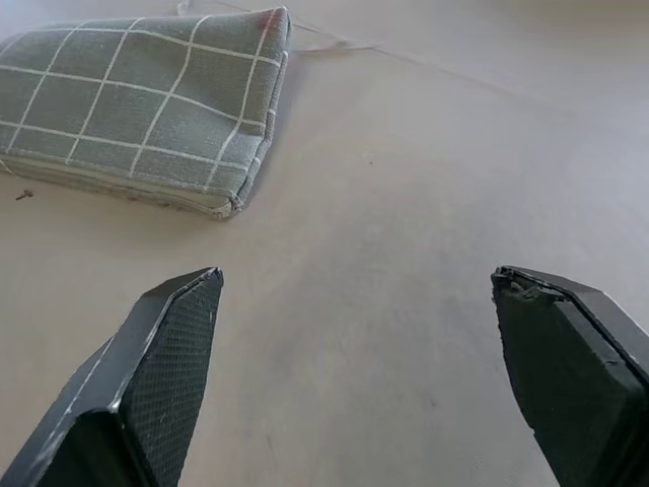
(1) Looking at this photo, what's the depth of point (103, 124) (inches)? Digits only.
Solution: 7.8
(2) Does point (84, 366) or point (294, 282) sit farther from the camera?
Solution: point (294, 282)
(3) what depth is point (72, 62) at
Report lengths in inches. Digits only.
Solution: 8.4
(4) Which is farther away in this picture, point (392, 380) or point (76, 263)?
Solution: point (76, 263)
